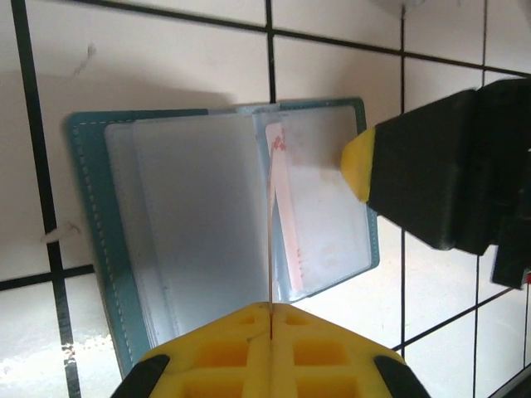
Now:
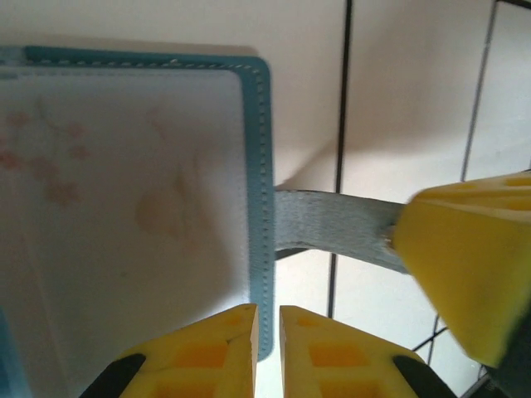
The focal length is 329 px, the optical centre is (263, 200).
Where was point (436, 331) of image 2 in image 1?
[477, 302]
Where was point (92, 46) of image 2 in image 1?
[304, 101]
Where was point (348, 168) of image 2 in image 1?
hidden
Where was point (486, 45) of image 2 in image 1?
hidden
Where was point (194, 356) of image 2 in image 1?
on the gripper
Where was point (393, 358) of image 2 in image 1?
on the gripper
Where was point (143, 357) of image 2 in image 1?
on the gripper
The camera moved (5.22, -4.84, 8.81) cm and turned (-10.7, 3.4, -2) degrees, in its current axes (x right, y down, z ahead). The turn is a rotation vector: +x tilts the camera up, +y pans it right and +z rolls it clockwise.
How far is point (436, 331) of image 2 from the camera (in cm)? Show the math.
Same point in image 1: (477, 302)
Lens distortion: small
Without the rotation = (477, 302) rotated by (10.7, -3.4, 2) degrees = (440, 242)
Shift in y = 242 - 331 = -89 px
Pixels from centre = 242 - 200 = 42 px
Depth = (focal length * move down - pixels from centre * move ahead) / shift = (329 * (-4.84) - 42 * 8.81) / (-89) = (-1592.36 - 370.02) / (-89) = -1962.38 / (-89) = 22.0 cm
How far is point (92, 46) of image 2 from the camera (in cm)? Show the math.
Same point in image 1: (304, 101)
Lens distortion: small
Without the rotation = (304, 101) rotated by (10.7, -3.4, 2) degrees = (291, 31)
Shift in x = 291 - 92 = 199 px
Pixels from centre = 291 - 263 = 28 px
Depth = (focal length * move right - pixels from centre * move ahead) / shift = (329 * 5.22 - 28 * 8.81) / 199 = (1717.38 - 246.68) / 199 = 1470.7 / 199 = 7.4 cm
